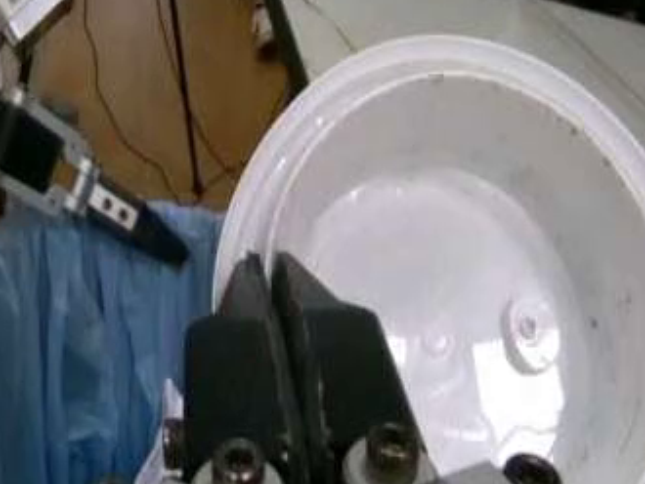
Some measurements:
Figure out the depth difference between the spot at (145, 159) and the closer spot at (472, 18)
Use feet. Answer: 3.3 feet
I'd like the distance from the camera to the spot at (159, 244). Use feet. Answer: 1.2 feet
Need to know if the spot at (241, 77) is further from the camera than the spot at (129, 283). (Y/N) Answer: Y
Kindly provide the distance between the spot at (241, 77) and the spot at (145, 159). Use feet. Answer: 2.0 feet
